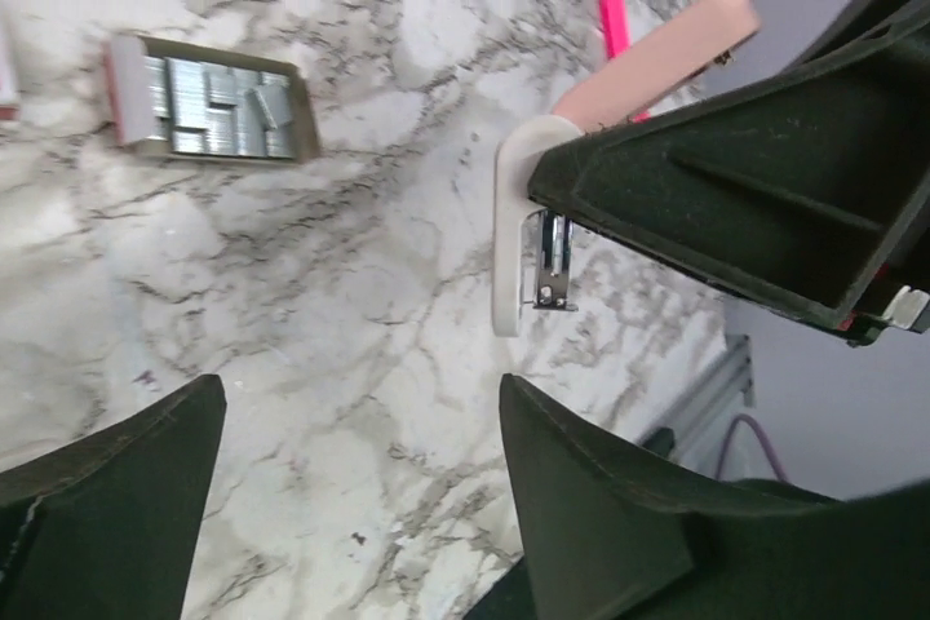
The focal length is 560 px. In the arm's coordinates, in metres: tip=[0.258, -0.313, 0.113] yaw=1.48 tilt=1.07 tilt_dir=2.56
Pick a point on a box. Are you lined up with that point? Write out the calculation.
Box: at (209, 103)
Where the gripper would land if lowered vertically: (204, 365)
Gap right in the picture ≈ -0.005 m
Gap up in the picture ≈ 0.099 m
Picture right, in the arm's axes = (cos(yaw), sin(yaw)) = (cos(1.48), sin(1.48)) = (0.091, 0.996)
Picture up, in the arm's axes = (-sin(yaw), cos(yaw)) = (-0.996, 0.091)
Move = gap right × picture right + gap up × picture up = -0.005 × (0.091, 0.996) + 0.099 × (-0.996, 0.091) = (-0.099, 0.004) m
New position = tip + move = (0.258, -0.313) + (-0.099, 0.004) = (0.159, -0.309) m
Length of the move = √((-0.099)² + 0.004²) = 0.099 m
Lined up (within 0.02 m)? 0.099 ≥ 0.02, so no
